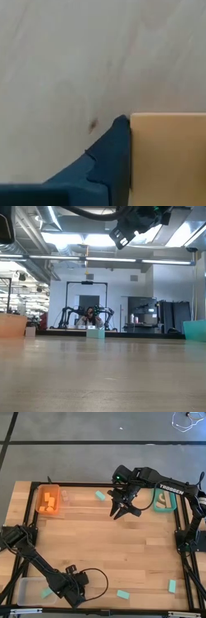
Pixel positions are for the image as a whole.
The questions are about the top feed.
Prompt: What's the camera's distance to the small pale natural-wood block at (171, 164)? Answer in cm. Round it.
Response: The small pale natural-wood block at (171, 164) sits 9 cm from the camera.

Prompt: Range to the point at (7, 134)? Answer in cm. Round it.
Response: From where the picture was taken, the point at (7, 134) is about 11 cm away.

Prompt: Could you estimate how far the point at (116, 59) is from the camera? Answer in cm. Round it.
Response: Seen from the camera, the point at (116, 59) lies at a depth of 10 cm.

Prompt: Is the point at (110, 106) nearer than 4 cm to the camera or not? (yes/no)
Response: no

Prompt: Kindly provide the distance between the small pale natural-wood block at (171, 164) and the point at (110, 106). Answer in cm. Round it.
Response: The distance separating the small pale natural-wood block at (171, 164) and the point at (110, 106) is roughly 3 cm.

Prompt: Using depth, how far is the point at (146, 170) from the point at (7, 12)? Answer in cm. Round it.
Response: The segment joining the point at (146, 170) and the point at (7, 12) has a length of 8 cm.

